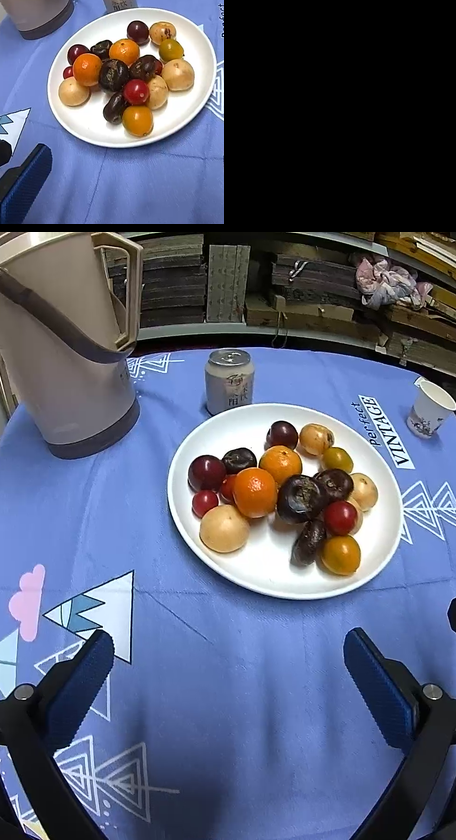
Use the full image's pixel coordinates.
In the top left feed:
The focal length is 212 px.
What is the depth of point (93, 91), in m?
0.32
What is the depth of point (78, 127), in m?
0.28
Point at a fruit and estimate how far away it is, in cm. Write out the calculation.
Position in the image: (127, 78)
Edges: (111, 91), (117, 60)
Apparent span = √((117 − 111)² + (91 − 60)²) = 32 px
Actual span ≈ 4.1 cm
Depth = focal length × actual span / apparent span = 212 × 4.1 / 32 = 27.2 cm
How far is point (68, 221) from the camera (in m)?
0.23
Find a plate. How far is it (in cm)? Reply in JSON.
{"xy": [89, 129], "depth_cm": 27.9}
